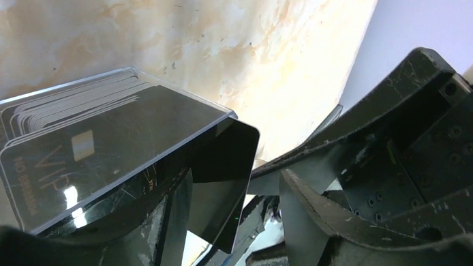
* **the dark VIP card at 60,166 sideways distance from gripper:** left by 2.0 in
